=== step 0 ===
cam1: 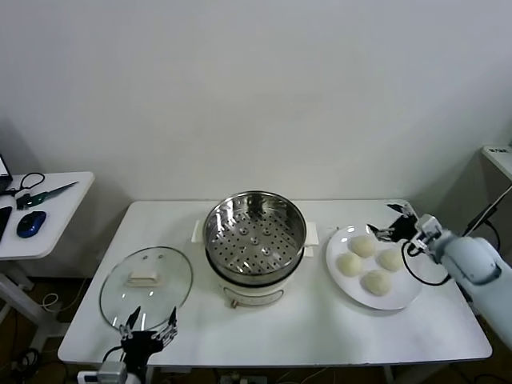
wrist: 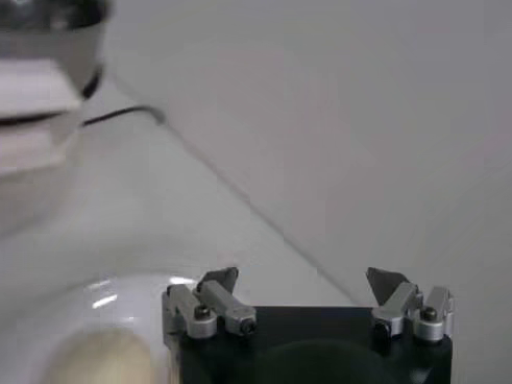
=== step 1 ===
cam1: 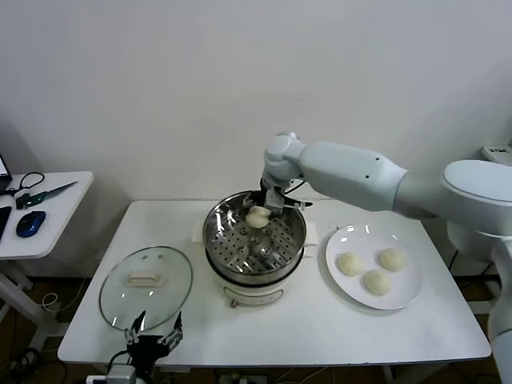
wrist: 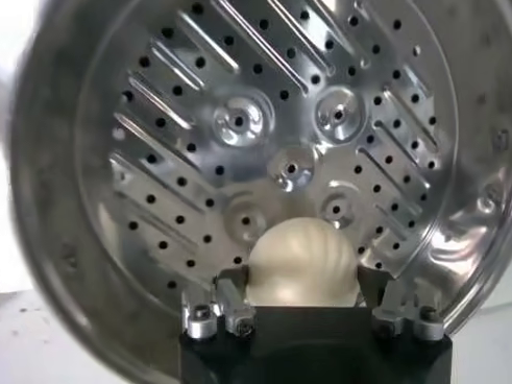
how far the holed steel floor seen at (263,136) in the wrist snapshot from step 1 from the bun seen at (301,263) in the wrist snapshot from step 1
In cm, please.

9.0 cm

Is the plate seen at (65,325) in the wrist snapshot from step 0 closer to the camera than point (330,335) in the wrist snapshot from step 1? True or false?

False

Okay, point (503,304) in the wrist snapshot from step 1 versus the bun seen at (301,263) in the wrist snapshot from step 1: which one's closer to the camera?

The bun seen at (301,263) in the wrist snapshot from step 1

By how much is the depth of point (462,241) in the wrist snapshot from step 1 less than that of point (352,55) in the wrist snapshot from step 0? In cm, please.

14.9 cm

